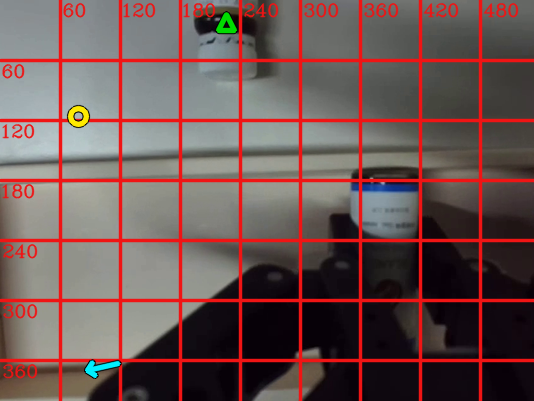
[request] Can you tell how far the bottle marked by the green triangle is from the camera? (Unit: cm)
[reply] 16.5
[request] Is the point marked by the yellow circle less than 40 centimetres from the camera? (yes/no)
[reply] yes
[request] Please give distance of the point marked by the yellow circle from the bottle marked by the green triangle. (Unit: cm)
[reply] 7.0
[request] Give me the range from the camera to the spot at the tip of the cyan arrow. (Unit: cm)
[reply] 19.5
